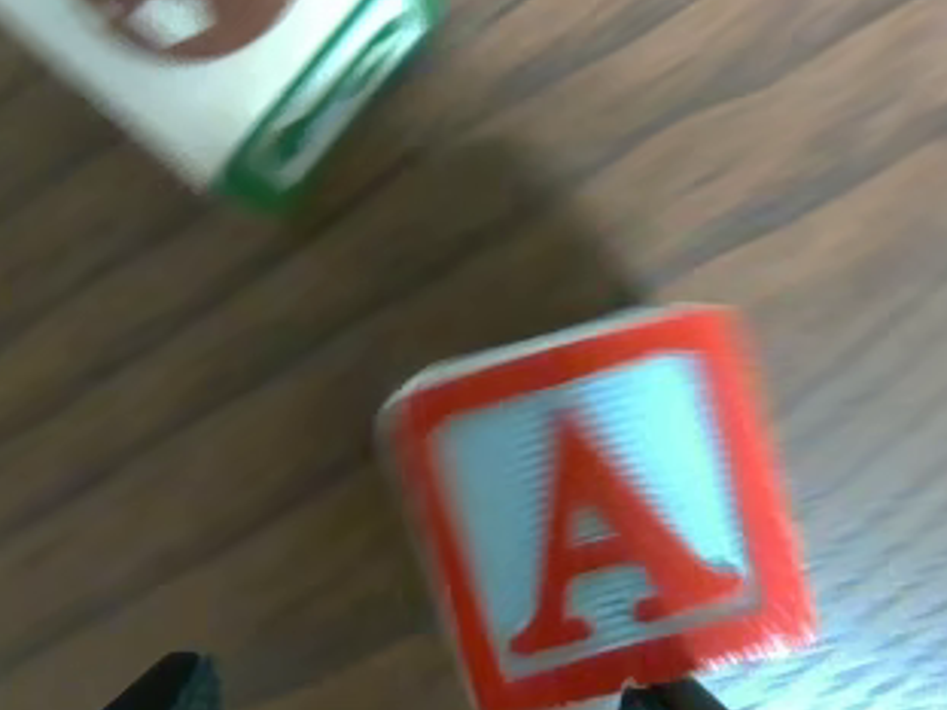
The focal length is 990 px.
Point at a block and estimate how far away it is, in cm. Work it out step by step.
Position in the image: (573, 443)
Opposite edges: (550, 339), (639, 684)
Apparent size = sqrt((639 - 550)^2 + (684 - 339)^2) = 356 px
Physical size ≈ 3.0 cm
Distance = focal length * physical size / apparent size = 990 * 3.0 / 356 = 8.3 cm
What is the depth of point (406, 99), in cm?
11.3
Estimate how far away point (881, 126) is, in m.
0.110
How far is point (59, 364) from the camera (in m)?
0.116
